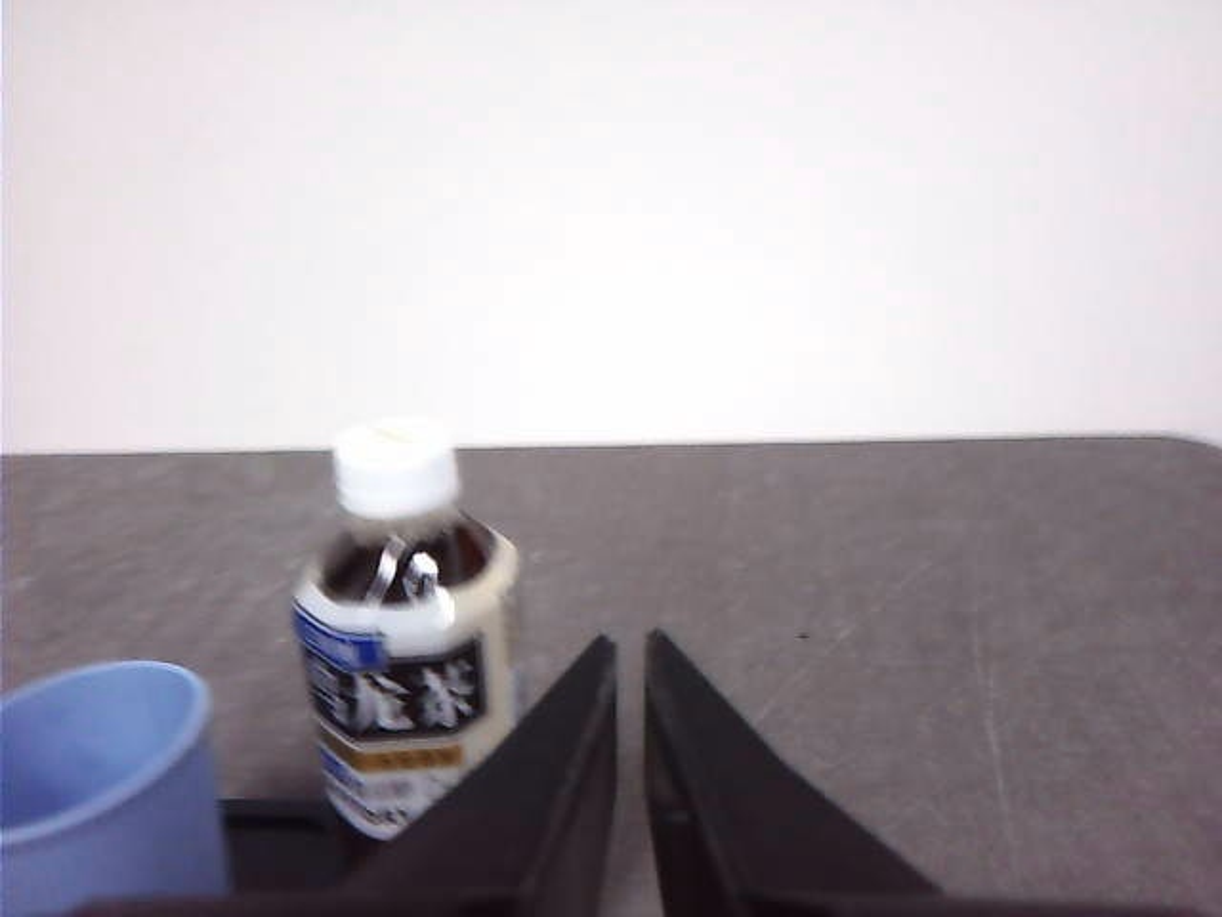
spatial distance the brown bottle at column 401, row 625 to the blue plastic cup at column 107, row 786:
17.5 cm
